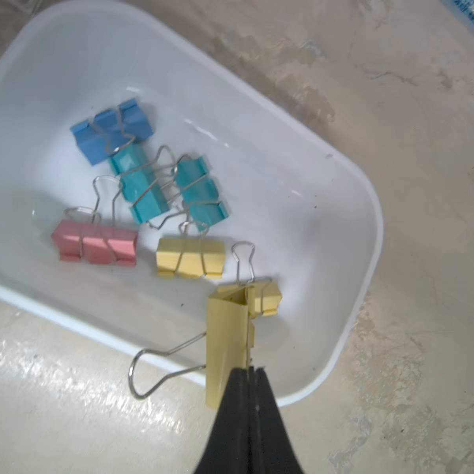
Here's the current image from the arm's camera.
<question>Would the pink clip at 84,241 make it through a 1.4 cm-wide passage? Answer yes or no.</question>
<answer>No</answer>
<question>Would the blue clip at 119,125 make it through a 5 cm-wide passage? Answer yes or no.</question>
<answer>Yes</answer>
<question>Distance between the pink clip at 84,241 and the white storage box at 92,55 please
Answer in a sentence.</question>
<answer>distance from the pink clip at 84,241 to the white storage box at 92,55 is roughly 11.5 cm</answer>
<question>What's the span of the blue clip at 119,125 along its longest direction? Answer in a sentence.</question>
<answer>Measured along its longest side, the blue clip at 119,125 is about 5.0 cm.</answer>
